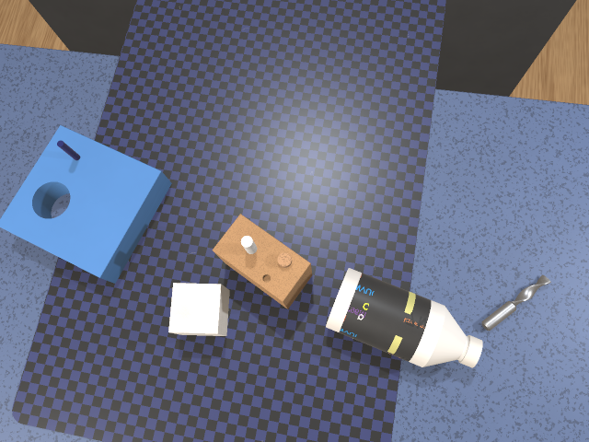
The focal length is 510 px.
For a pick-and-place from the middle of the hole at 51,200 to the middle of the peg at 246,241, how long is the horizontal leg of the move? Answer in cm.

24.6cm

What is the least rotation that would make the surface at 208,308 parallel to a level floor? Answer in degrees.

0 degrees

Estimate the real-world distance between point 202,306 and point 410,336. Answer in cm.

21.4cm

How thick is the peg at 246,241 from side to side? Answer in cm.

1.1cm

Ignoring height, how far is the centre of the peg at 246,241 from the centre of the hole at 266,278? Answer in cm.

3.4cm

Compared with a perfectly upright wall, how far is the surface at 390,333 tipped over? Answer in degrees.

59 degrees

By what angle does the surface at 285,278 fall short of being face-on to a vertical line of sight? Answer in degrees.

0 degrees

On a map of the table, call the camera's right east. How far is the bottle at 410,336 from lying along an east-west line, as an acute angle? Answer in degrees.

23 degrees

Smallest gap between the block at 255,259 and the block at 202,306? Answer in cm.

2.2cm

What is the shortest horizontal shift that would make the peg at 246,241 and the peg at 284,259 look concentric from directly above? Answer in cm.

3.7cm

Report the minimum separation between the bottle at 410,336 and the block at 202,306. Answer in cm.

11.0cm

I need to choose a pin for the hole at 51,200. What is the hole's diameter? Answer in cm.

4.5cm

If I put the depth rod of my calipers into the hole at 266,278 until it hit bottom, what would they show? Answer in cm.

0.9cm

